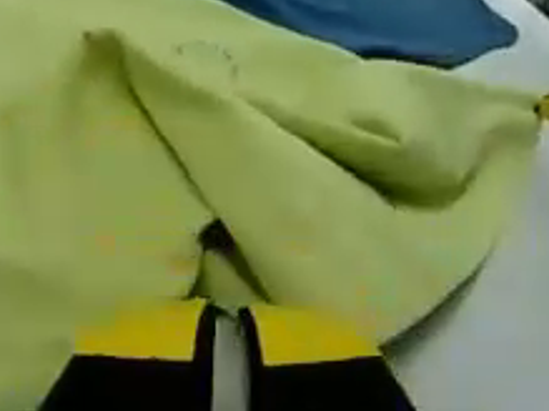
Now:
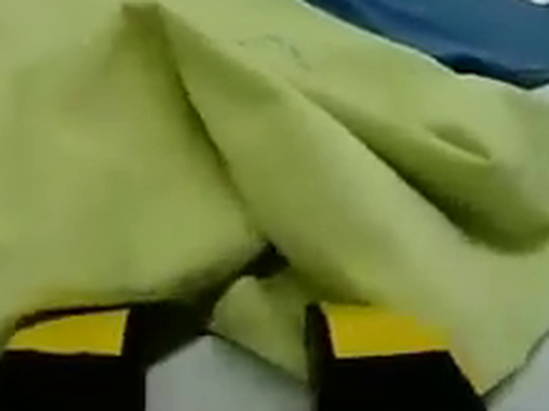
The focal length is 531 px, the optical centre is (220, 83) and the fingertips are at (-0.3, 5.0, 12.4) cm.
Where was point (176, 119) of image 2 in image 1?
[134, 127]
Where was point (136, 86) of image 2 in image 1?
[96, 101]
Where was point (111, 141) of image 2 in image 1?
[81, 151]
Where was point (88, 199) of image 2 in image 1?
[69, 205]
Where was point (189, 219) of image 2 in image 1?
[161, 220]
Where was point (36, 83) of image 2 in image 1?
[5, 104]
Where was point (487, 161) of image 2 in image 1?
[402, 143]
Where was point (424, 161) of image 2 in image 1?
[351, 149]
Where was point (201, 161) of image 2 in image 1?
[159, 162]
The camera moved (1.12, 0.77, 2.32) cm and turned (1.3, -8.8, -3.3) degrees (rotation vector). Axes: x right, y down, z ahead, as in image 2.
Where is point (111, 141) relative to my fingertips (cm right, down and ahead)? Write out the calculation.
In image 1: (81, 151)
Lens distortion: small
Corrected for the turn = (81, 151) rotated by (-1.3, 8.8, 3.3) degrees = (161, 156)
Shift in x = 161 - 111 = 50 px
Pixels from centre = 161 - 220 = -59 px
Depth = (focal length × move right - pixels from centre × move ahead) / shift = (531 × 1.12 - (-59) × 2.32) / 50 = (594.72 - (-136.88)) / 50 = 731.6 / 50 = 14.6 cm
Right of the camera = (x - centre x) × depth / focal length = (111 - 220) × 14.6 / 531 = -3.0 cm
Down from the camera = (y - centre y) × depth / focal length = (141 - 83) × 14.6 / 531 = 1.6 cm
Offset = (right, down, depth) - fingertips = (-3.0, 1.6, 14.6) - (-0.3, 5.0, 12.4) = (-2.7, -3.4, 2.2) cm
Between the fingers? no
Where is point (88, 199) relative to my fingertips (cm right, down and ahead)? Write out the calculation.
In image 1: (69, 205)
Lens distortion: small
Corrected for the turn = (69, 205) rotated by (-1.3, 8.8, 3.3) degrees = (147, 207)
Shift in x = 147 - 88 = 59 px
Pixels from centre = 147 - 220 = -73 px
Depth = (focal length × move right - pixels from centre × move ahead) / shift = (531 × 1.12 - (-73) × 2.32) / 59 = (594.72 - (-169.36)) / 59 = 764.08 / 59 = 13.0 cm
Right of the camera = (x - centre x) × depth / focal length = (88 - 220) × 13.0 / 531 = -3.2 cm
Down from the camera = (y - centre y) × depth / focal length = (199 - 83) × 13.0 / 531 = 2.8 cm
Offset = (right, down, depth) - fingertips = (-3.2, 2.8, 13.0) - (-0.3, 5.0, 12.4) = (-2.9, -2.2, 0.6) cm
Between the fingers? no
